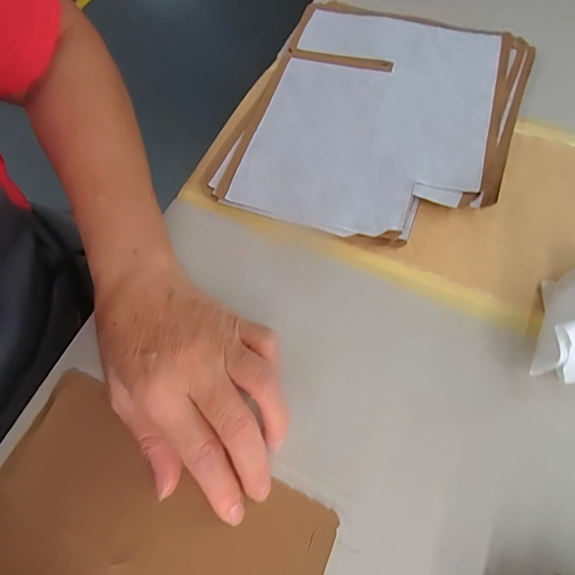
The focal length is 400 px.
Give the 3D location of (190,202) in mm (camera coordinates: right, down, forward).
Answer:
(-77, -68, 314)

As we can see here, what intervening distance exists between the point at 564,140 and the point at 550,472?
247 mm

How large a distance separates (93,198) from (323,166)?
167mm

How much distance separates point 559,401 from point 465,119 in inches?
8.54

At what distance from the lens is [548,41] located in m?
0.595

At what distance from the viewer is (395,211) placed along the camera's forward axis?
0.285 m

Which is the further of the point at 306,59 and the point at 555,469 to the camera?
the point at 306,59

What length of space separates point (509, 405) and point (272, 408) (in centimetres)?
14.4

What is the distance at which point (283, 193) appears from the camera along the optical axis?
0.297 meters

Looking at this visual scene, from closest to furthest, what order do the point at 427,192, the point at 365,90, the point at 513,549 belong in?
the point at 513,549 → the point at 427,192 → the point at 365,90

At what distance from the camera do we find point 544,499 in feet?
0.709

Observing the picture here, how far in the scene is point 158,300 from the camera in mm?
234

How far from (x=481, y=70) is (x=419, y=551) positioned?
356 millimetres

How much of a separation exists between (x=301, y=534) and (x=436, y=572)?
0.072m

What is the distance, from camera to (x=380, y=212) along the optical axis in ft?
0.931

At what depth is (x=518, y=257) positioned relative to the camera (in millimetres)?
274

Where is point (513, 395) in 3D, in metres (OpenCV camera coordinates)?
(0.136, 0.065, 0.239)

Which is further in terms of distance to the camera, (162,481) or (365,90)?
(365,90)

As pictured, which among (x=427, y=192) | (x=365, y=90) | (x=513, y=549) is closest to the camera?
(x=513, y=549)

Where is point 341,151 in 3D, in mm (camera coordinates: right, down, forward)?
(43, -109, 313)

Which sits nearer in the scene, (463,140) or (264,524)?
(264,524)

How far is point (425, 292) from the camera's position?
270 mm

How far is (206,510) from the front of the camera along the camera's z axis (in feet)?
0.744
